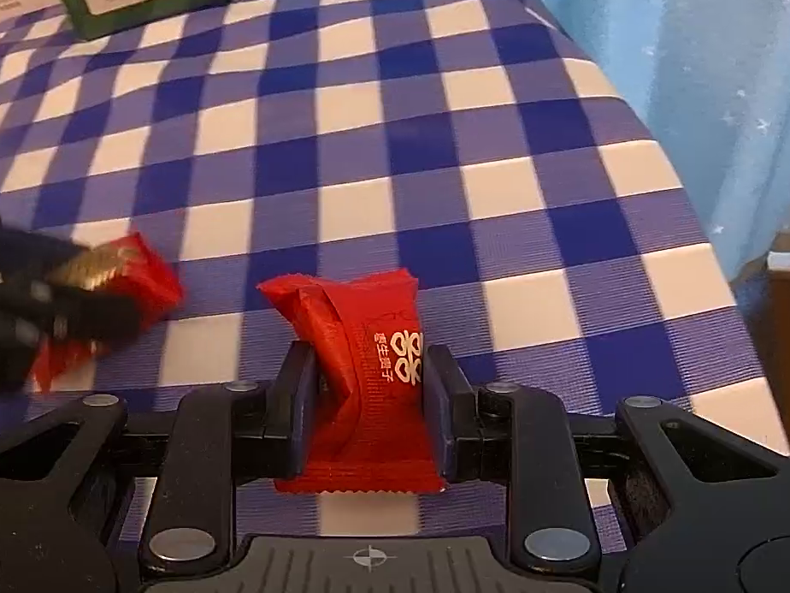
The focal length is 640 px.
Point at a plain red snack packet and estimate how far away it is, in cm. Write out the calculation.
Position in the image: (362, 330)
Edge pixels: (342, 282), (360, 490)
Size in pixels = sqrt((360 - 342)^2 + (490 - 282)^2) = 209 px
Real size: about 4.8 cm
Depth = focal length * real size / size in pixels = 640 * 4.8 / 209 = 14.7 cm
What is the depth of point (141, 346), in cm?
21.9
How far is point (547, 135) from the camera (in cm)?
25.3
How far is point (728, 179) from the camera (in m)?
0.764
